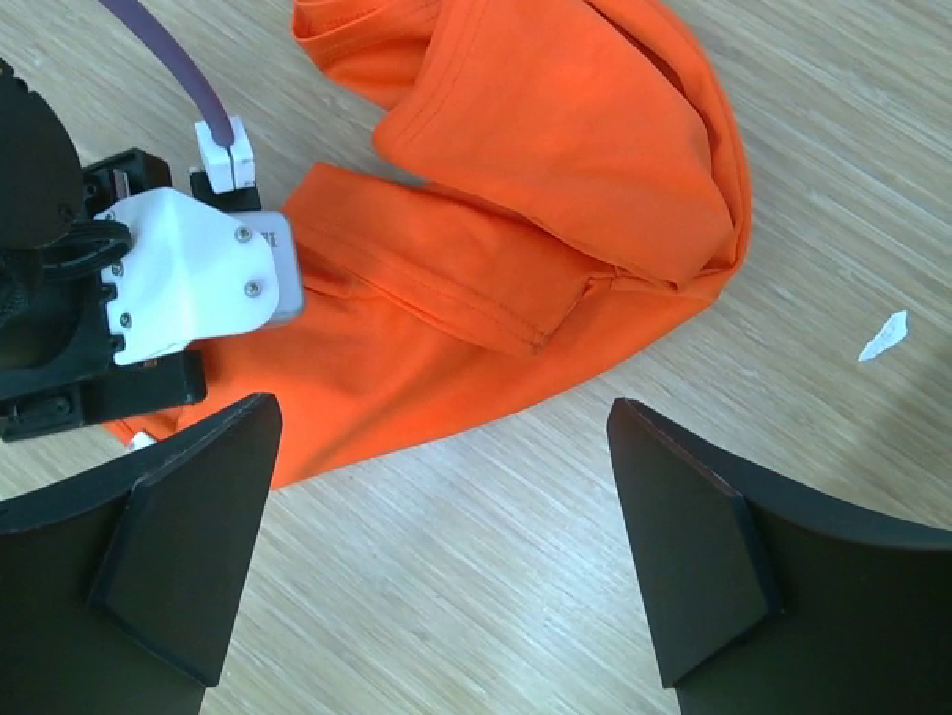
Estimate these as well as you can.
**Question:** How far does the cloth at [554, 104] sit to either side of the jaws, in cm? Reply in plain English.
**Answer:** Probably 4.7 centimeters right.

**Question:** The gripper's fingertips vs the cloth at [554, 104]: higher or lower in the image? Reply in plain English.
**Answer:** In the image, the gripper's fingertips appear lower than the cloth at [554, 104].

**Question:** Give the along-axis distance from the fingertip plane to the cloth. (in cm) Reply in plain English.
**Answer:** 16.5 centimeters ahead.

